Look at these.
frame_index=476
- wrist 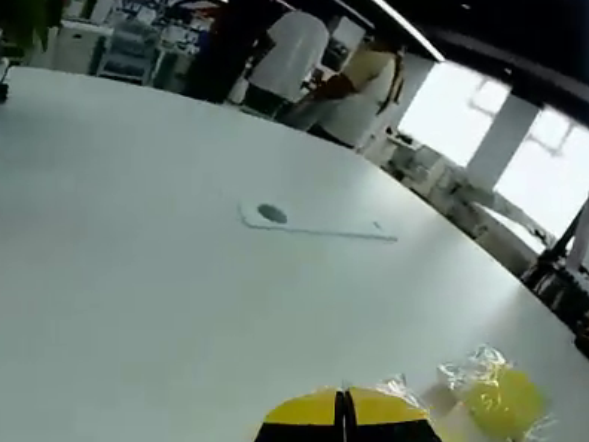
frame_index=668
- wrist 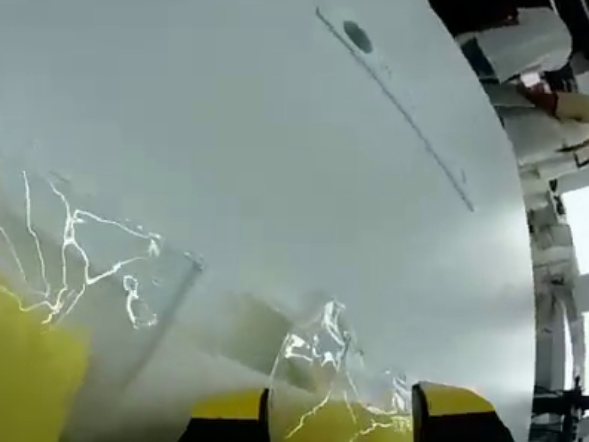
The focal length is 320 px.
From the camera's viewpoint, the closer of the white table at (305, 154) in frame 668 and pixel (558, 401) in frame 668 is the white table at (305, 154) in frame 668.
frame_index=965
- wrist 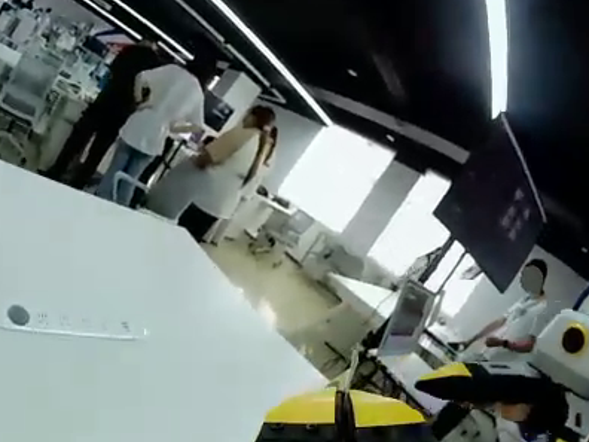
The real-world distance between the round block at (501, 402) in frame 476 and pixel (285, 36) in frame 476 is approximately two hundred forty-six centimetres.
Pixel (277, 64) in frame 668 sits eighteen centimetres from the camera.
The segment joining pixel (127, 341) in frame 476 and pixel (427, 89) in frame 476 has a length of six hundred six centimetres.
